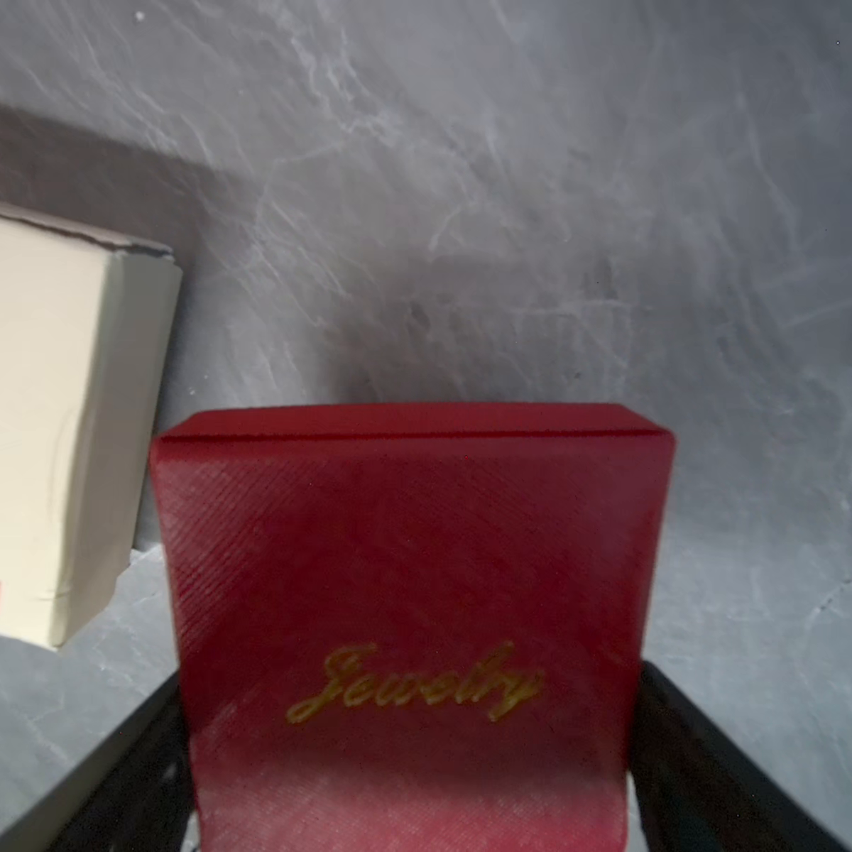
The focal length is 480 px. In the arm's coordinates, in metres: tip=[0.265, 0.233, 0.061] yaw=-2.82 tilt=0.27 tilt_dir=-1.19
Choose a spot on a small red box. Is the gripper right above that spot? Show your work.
Small red box: pixel (410, 557)
Where the gripper would land: (419, 688)
Gap right in the image ≈ -0.002 m
Gap up in the image ≈ 0.032 m
Image right, in the arm's axes = (cos(yaw), sin(yaw)) = (cos(-2.82), sin(-2.82)) = (-0.949, -0.316)
Image up, in the arm's axes = (-sin(yaw), cos(yaw)) = (0.316, -0.949)
Move = gap right * image right + gap up * image up = -0.002 * (-0.949, -0.316) + 0.032 * (0.316, -0.949) = (0.012, -0.030) m
New position = tip + move = (0.265, 0.233) + (0.012, -0.030) = (0.277, 0.203) m
Length of the move = sqrt(0.012^2 + (-0.030)^2) = 0.032 m
Lined up (within 0.02 m)? 0.032 >= 0.02, so no
